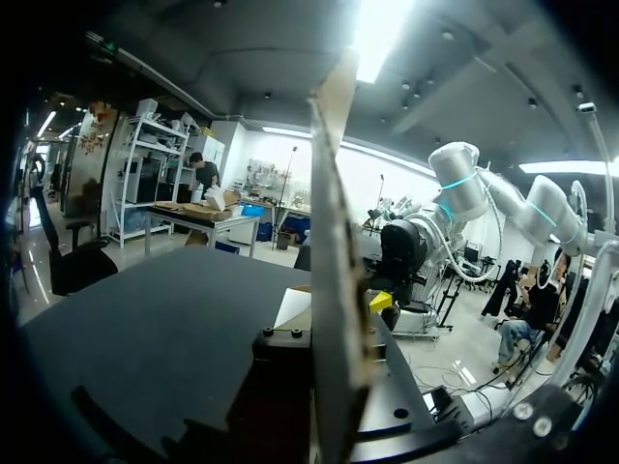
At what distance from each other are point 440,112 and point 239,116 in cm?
413.7

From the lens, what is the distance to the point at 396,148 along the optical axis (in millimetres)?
4302

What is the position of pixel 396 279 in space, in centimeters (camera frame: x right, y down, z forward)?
(14.2, 7.4, 34.8)

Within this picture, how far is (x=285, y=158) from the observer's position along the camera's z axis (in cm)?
457.3

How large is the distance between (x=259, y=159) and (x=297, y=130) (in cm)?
116.5

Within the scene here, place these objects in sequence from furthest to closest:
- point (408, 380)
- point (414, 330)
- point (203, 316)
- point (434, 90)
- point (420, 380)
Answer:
point (434, 90)
point (414, 330)
point (420, 380)
point (203, 316)
point (408, 380)

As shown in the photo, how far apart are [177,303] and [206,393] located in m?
0.23

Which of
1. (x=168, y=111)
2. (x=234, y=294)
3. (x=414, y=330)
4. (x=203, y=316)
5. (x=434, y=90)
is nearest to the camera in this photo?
(x=203, y=316)

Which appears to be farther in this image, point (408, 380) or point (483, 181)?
point (483, 181)

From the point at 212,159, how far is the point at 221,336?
4.04m

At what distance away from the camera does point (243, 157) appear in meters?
4.45

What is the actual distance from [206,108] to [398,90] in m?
3.75

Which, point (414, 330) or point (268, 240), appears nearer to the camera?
point (414, 330)

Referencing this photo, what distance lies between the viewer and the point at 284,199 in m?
4.61

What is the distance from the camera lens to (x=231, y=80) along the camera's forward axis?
2.90 metres

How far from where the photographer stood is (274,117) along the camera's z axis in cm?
399.1

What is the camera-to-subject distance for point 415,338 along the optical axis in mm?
1608

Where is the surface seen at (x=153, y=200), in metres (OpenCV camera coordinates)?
(-2.382, -0.560, 2.180)

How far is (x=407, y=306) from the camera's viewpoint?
156.9 centimetres

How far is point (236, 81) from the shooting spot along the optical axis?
9.687 ft

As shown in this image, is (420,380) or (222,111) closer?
(420,380)

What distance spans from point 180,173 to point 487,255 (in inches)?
268.26

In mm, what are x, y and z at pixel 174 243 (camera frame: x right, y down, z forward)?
(-2171, 57, 2517)
